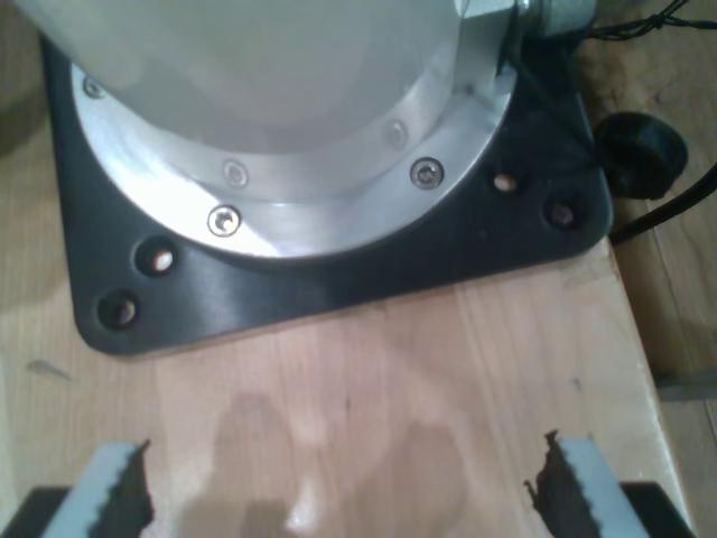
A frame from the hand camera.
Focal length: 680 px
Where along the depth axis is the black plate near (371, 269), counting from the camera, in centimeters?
18.5 centimeters

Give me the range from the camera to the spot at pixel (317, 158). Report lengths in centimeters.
16.6 centimeters

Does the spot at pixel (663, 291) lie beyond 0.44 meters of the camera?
yes

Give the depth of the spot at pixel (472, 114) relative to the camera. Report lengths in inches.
7.0 inches

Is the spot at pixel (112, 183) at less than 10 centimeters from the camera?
no

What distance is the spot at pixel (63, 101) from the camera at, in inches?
7.9 inches

